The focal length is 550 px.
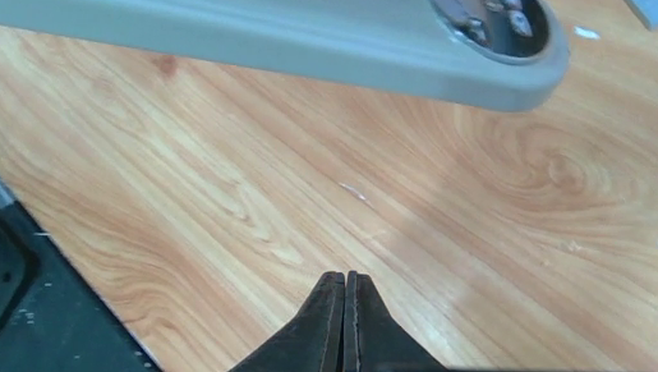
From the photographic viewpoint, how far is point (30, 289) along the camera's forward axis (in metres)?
0.299

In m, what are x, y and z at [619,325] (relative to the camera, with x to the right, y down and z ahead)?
(0.092, 0.044, 0.168)

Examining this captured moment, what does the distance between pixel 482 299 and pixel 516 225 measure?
0.094 ft

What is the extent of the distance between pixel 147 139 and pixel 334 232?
120 mm

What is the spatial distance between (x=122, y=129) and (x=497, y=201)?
0.654ft

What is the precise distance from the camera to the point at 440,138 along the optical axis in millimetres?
210

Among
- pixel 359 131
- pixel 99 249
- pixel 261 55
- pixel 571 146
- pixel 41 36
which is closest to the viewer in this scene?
pixel 261 55

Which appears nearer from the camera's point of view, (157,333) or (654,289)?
(654,289)

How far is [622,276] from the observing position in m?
0.171

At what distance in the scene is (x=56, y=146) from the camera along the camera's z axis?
317 mm

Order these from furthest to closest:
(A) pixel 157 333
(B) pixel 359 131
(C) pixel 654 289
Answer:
(A) pixel 157 333 > (B) pixel 359 131 > (C) pixel 654 289

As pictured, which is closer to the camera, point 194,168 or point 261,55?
point 261,55

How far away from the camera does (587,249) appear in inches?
6.97

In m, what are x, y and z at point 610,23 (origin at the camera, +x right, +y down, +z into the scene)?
(0.097, -0.056, 0.191)

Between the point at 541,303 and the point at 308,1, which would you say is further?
the point at 541,303

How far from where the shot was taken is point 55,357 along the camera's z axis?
278 millimetres

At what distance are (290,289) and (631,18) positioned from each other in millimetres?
160

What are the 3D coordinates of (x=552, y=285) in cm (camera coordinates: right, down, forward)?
(7.5, 3.3, 18.0)

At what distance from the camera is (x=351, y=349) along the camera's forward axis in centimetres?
9.0

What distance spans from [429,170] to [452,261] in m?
0.036

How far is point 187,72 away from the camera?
0.922ft

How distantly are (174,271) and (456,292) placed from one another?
134 millimetres

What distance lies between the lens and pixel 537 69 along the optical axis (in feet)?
0.299
